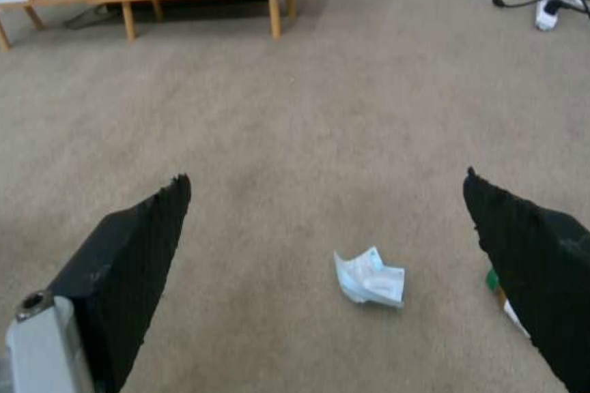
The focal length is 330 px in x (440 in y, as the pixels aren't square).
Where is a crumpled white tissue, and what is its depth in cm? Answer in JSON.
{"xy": [370, 278], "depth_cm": 55.8}
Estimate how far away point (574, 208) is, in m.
0.62
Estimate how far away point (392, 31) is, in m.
1.19
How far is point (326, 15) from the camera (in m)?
1.36
